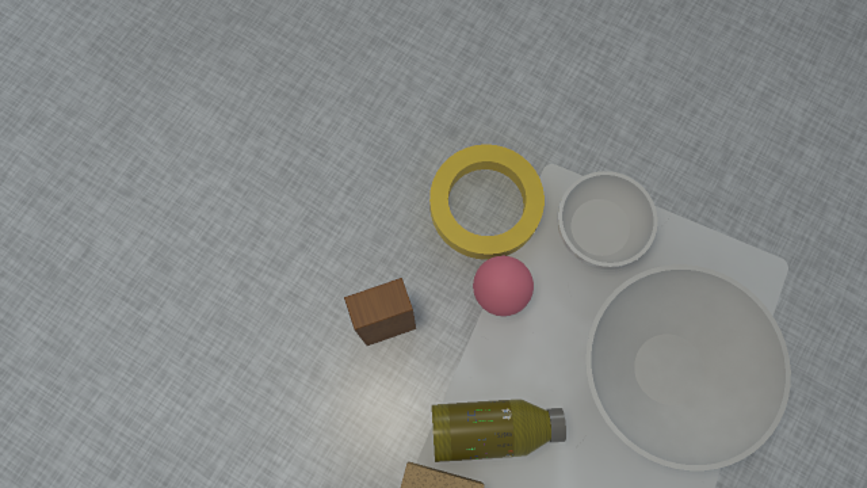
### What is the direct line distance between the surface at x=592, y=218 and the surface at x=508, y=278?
about 0.124 meters

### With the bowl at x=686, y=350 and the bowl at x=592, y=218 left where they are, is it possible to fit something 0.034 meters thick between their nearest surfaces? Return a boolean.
false

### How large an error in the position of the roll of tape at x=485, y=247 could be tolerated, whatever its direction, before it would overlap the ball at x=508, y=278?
about 0.005 meters

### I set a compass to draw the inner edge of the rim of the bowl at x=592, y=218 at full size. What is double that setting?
about 0.086 meters

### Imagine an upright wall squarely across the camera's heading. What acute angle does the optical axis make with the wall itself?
about 14 deg

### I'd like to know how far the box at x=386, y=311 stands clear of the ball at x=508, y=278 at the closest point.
about 0.061 meters

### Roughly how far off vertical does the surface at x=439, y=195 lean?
about 90 deg

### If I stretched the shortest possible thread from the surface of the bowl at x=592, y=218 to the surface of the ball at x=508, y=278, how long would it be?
about 0.042 meters

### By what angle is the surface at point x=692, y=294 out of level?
about 46 deg

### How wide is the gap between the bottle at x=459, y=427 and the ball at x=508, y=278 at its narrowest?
about 0.076 meters

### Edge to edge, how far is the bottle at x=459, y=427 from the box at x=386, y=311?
about 0.073 meters

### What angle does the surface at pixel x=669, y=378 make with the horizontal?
about 0 deg

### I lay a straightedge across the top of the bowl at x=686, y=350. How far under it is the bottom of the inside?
about 0.054 meters

